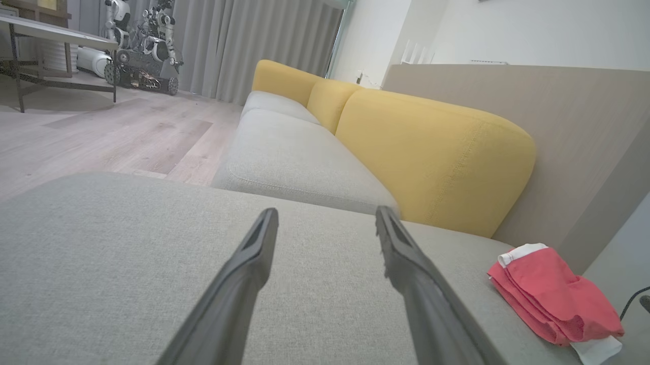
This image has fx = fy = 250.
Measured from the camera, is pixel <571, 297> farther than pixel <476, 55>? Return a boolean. False
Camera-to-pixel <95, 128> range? About 1.40 m.
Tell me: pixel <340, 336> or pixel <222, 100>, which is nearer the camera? Pixel <340, 336>.
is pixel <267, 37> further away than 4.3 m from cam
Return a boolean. False
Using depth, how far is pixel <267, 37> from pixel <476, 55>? About 2.76 m.
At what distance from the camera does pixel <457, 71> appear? About 1.15 m.
